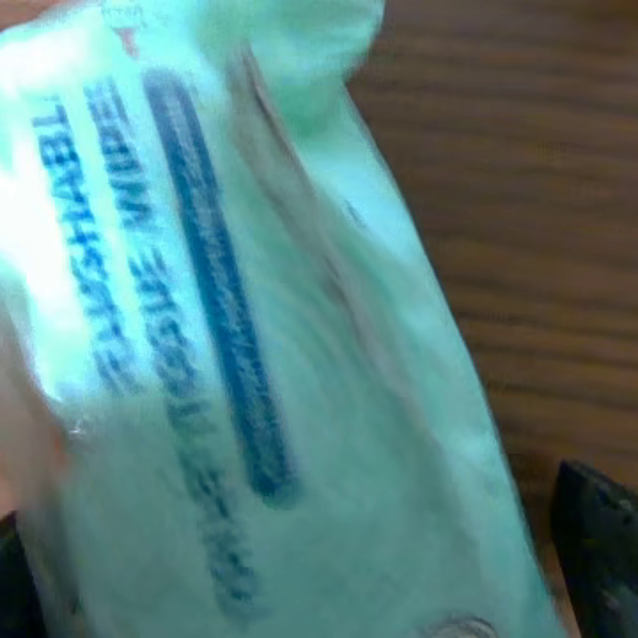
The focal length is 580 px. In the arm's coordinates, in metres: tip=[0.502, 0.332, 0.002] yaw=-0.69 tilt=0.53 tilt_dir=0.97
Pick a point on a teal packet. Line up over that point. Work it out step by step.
Teal packet: pixel (116, 176)
Where the gripper would land: (303, 527)
Gap right in the image ≈ -0.019 m
Gap up in the image ≈ 0.047 m
Image right, in the arm's axes = (cos(yaw), sin(yaw)) = (cos(-0.69), sin(-0.69)) = (0.771, -0.637)
Image up, in the arm's axes = (-sin(yaw), cos(yaw)) = (0.637, 0.771)
Move = gap right × image right + gap up × image up = -0.019 × (0.771, -0.637) + 0.047 × (0.637, 0.771) = (0.015, 0.048) m
New position = tip + move = (0.502, 0.332) + (0.015, 0.048) = (0.517, 0.380) m
Distance to move = √(0.015² + 0.048²) = 0.050 m
Lined up before moving (within 0.02 m)? 0.050 ≥ 0.02, so no
